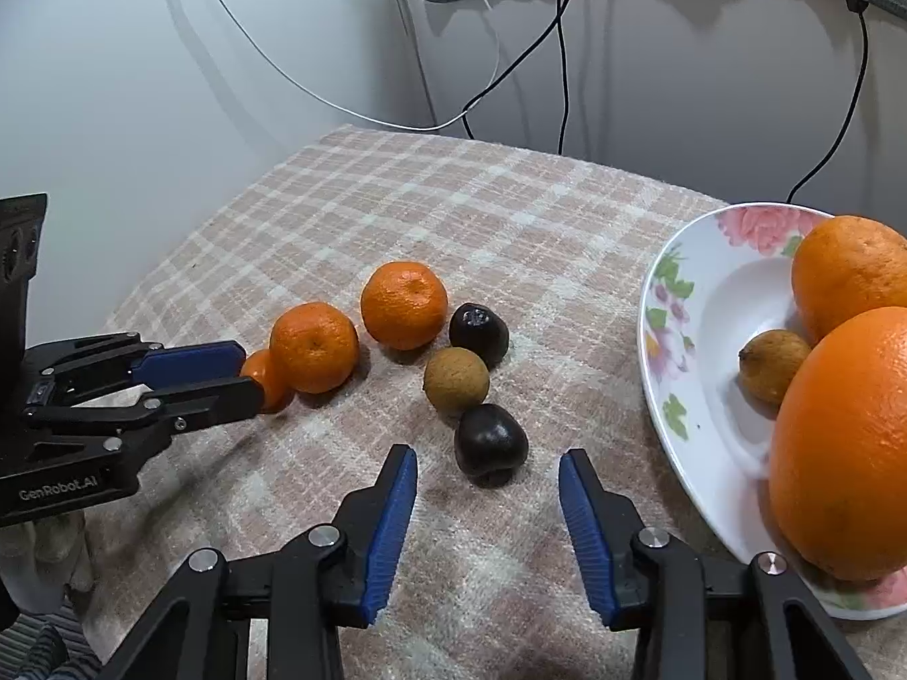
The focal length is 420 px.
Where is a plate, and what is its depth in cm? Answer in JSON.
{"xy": [688, 332], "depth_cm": 12.9}
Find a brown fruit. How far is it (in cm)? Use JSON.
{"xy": [456, 378], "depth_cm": 13.7}
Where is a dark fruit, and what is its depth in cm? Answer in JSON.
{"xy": [489, 446], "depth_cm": 12.4}
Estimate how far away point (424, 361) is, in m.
0.169
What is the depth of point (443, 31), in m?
0.368
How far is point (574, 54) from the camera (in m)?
0.317
